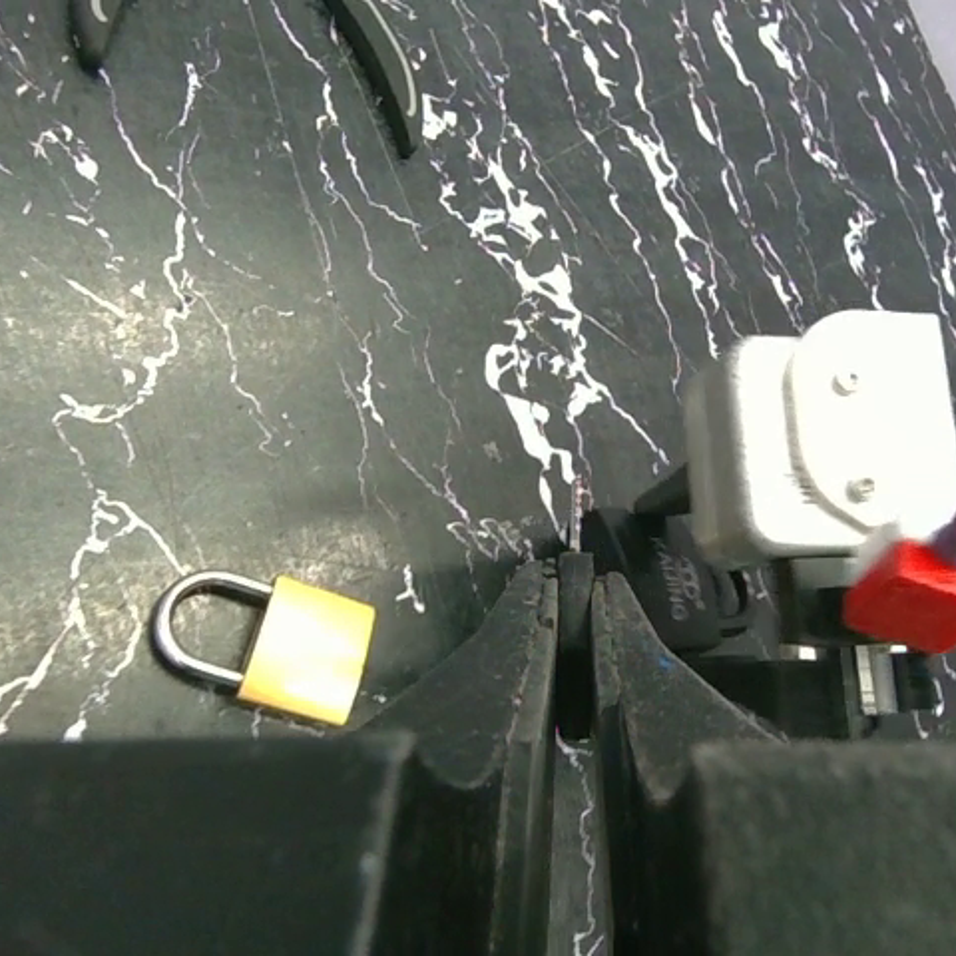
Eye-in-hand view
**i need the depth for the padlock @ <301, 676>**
23.7 cm.

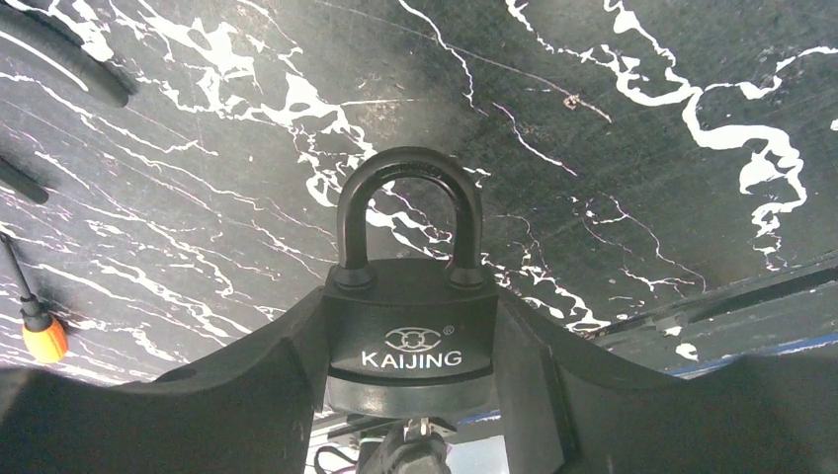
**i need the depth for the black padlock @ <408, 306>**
12.6 cm.

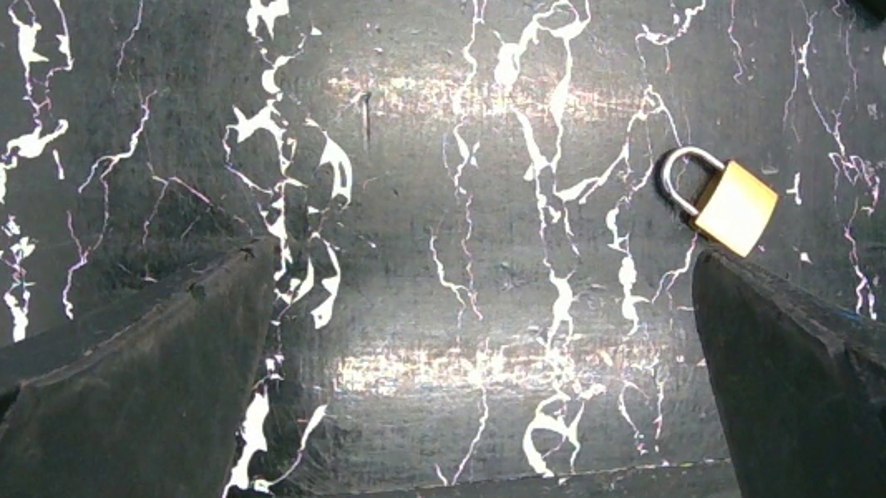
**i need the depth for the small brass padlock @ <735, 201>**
33.5 cm.

